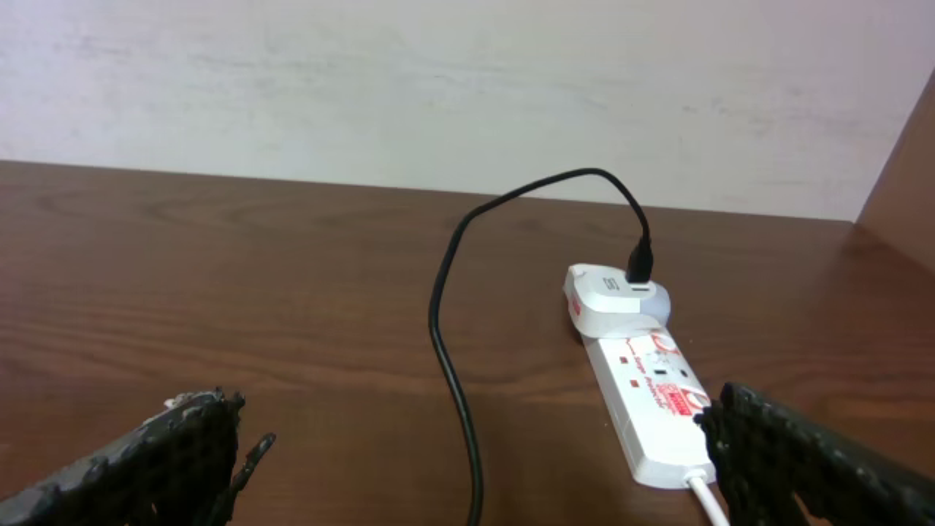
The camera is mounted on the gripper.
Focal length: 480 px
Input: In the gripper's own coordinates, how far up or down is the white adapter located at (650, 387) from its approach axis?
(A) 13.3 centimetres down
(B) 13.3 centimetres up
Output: (A) 13.3 centimetres down
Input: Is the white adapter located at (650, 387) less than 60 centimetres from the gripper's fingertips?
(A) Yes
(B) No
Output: (A) Yes
